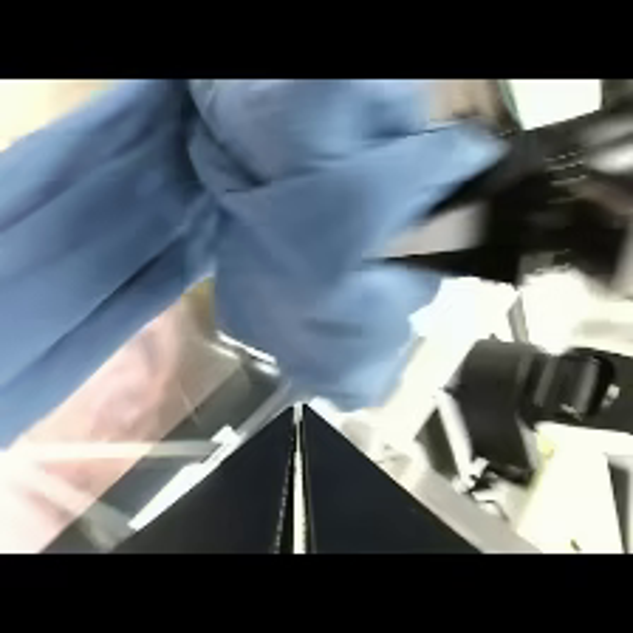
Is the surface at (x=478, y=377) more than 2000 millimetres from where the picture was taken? no
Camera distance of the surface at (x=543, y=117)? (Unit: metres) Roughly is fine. ~0.79 metres
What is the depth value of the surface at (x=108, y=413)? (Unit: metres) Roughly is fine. ~0.47 metres
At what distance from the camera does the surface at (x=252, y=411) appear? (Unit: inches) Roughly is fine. ~22 inches
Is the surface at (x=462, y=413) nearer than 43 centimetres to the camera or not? no
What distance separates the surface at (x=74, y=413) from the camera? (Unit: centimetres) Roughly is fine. ~45 centimetres
